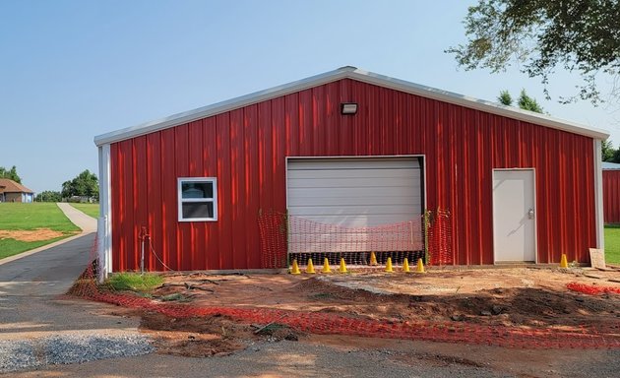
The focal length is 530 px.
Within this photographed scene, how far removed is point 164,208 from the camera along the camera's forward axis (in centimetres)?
1192

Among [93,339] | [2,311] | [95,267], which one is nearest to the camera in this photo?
[93,339]

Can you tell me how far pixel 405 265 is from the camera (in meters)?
12.2

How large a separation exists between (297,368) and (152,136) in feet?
26.6

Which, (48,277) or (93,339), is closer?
(93,339)

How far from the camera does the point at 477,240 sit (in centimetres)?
1259

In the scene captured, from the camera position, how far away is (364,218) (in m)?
12.8

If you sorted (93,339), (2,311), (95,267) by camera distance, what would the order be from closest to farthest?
(93,339)
(2,311)
(95,267)

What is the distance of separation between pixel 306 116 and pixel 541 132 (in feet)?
18.6

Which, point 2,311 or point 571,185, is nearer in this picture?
point 2,311

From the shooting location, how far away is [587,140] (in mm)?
12867

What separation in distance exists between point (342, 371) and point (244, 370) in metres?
0.93

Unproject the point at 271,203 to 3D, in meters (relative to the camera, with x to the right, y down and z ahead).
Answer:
(-0.90, 0.33, 12.27)

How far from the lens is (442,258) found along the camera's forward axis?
12.6m

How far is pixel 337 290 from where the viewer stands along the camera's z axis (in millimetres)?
9492

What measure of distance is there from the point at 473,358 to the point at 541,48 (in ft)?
29.6

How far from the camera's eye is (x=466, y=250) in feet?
41.2

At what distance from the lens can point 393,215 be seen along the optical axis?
1280 centimetres

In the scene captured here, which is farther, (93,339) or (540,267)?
(540,267)

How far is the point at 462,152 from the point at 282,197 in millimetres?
4384

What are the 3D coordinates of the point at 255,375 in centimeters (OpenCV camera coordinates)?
(-50, 172, 491)

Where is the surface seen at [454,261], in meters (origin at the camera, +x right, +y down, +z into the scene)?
(3.40, 1.71, 12.54)

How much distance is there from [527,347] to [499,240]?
7.07 metres
